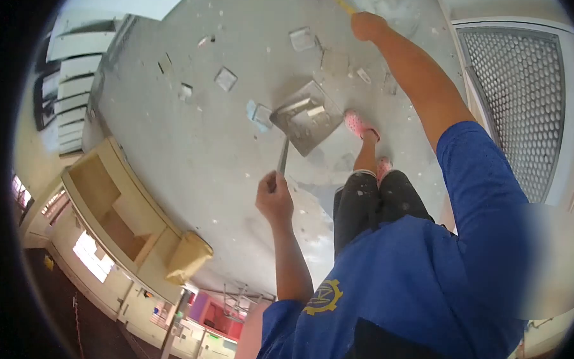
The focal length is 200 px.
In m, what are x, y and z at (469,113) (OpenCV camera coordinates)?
(0.233, -0.085, 0.160)

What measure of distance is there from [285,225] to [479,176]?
0.347m

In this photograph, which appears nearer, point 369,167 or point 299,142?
point 369,167

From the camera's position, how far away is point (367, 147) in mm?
963

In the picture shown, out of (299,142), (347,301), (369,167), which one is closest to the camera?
(347,301)

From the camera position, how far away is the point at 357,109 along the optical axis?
3.270 ft

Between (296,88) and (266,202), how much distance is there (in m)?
0.834

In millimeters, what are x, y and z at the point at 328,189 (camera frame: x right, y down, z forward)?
(296, 71, 1388)

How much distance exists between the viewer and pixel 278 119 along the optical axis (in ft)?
3.776

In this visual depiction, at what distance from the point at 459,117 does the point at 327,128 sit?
0.959 m

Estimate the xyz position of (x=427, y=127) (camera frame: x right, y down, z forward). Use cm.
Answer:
(18.9, -7.1, 21.0)

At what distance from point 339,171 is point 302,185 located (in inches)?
11.29

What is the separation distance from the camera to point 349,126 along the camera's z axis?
3.439 feet

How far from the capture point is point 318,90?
998mm

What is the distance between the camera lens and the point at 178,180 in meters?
1.715

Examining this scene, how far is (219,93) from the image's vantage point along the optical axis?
1.155m

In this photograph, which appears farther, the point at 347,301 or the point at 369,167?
the point at 369,167

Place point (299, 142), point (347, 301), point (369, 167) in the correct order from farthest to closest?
1. point (299, 142)
2. point (369, 167)
3. point (347, 301)

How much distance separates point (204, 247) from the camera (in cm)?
236.7

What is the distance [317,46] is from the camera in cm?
86.2

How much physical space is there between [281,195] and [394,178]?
61.3cm

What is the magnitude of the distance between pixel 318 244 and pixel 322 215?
406 mm
